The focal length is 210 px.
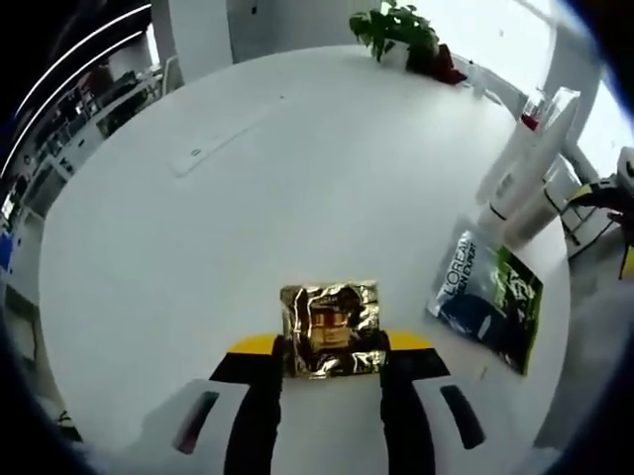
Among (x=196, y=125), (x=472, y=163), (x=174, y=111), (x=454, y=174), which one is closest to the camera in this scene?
(x=454, y=174)

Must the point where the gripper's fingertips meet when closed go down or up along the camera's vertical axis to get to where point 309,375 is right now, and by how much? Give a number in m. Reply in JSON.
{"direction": "down", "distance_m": 0.032}

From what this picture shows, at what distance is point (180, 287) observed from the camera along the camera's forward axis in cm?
14.6

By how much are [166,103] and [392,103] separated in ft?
2.100

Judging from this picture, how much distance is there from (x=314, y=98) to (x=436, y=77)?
724mm

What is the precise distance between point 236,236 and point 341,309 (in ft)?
0.364

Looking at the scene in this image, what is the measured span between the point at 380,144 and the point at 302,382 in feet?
0.894

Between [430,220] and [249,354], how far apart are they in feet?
0.624

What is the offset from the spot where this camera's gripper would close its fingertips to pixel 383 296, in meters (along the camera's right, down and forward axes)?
(0.049, -0.006, 0.025)

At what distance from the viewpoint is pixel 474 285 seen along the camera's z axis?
147mm

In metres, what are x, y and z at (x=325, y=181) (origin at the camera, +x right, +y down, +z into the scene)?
(0.004, -0.057, 0.209)

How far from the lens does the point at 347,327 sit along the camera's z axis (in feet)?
0.371

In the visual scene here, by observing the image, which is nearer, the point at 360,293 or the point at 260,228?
the point at 360,293

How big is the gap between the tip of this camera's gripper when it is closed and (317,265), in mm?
47

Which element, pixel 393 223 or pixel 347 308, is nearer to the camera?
pixel 347 308

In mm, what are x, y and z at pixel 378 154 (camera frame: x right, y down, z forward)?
(70, -102, 238)

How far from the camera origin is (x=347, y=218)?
185mm

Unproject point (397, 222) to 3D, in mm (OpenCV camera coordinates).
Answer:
(70, -14, 185)

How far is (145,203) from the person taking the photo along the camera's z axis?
19.4cm

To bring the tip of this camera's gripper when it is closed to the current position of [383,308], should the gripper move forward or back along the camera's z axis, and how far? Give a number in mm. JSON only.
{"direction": "forward", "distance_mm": 20}

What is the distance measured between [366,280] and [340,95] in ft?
1.200

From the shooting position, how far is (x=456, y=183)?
22.0 cm

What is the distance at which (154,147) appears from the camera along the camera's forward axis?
0.265m

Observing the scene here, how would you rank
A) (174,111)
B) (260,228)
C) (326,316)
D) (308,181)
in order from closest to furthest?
1. (326,316)
2. (260,228)
3. (308,181)
4. (174,111)

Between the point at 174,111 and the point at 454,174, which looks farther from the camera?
the point at 174,111

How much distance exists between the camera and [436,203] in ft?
0.657

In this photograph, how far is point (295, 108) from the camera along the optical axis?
306 mm
